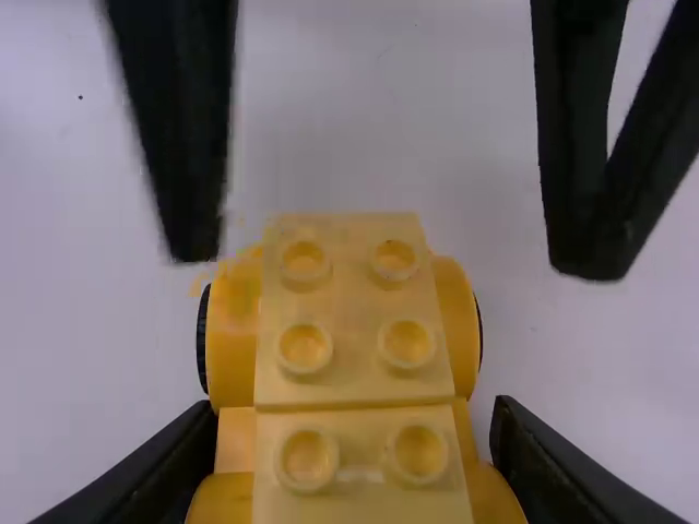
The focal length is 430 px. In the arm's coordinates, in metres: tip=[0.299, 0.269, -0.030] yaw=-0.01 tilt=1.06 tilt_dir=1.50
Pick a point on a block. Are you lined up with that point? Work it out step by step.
Block: pixel (351, 333)
Spot straight below the gripper: (354, 423)
Error right in the image ≈ -0.003 m
Error up in the image ≈ 0.006 m
Image right, in the arm's axes = (cos(yaw), sin(yaw)) = (cos(-0.01), sin(-0.01)) = (1.000, -0.010)
Image up, in the arm's axes = (-sin(yaw), cos(yaw)) = (0.010, 1.000)
Move = error right × image right + error up × image up = -0.003 × (1.000, -0.010) + 0.006 × (0.010, 1.000) = (-0.003, 0.006) m
Target = tip + move = (0.299, 0.269) + (-0.003, 0.006) = (0.296, 0.275) m
Distance to move = √((-0.003)² + 0.006²) = 0.007 m
Lined up (within 0.02 m)? 0.007 < 0.02, so yes
